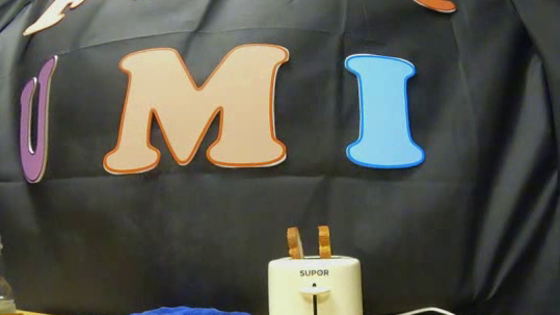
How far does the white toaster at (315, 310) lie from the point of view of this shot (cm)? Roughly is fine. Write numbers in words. thirty-nine centimetres
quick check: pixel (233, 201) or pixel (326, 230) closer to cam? pixel (326, 230)
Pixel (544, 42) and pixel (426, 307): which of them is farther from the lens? pixel (544, 42)
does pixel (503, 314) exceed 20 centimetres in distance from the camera yes
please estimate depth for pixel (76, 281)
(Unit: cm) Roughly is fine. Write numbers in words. sixty-three centimetres
